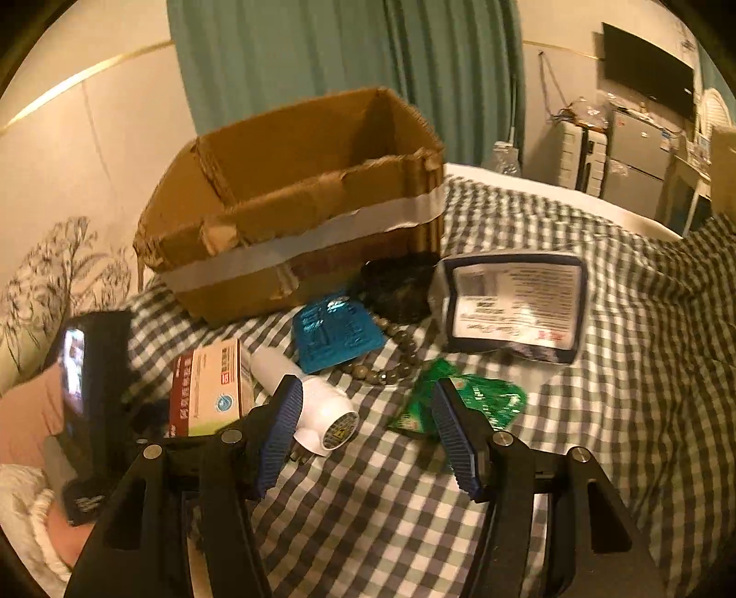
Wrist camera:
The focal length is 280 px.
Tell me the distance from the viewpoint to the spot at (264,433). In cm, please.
It's 7.7 cm away.
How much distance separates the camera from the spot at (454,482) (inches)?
6.0 in.
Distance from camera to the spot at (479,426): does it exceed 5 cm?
Yes
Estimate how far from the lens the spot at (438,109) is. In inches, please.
The spot at (438,109) sits about 63.5 in away.
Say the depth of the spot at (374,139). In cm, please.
Somewhere near 34.8 cm.
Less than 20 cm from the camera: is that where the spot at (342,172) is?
Yes
